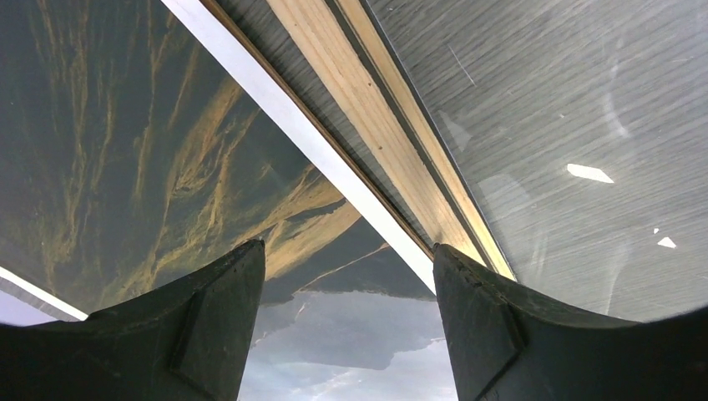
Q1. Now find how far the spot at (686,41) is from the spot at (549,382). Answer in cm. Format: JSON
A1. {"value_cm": 11.2}

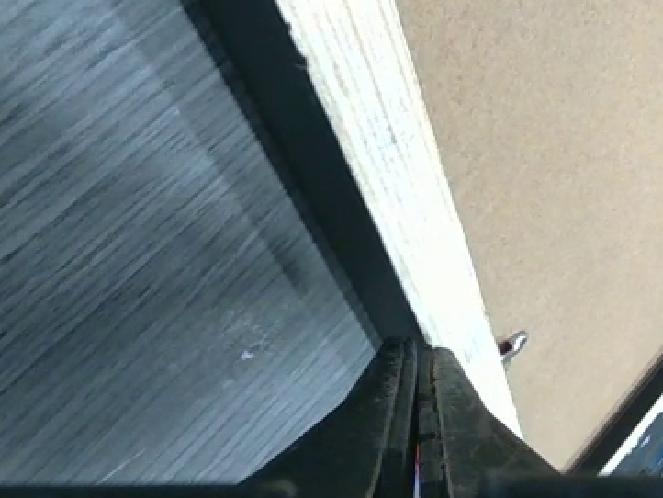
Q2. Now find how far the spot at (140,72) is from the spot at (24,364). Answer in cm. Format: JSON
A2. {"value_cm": 4.4}

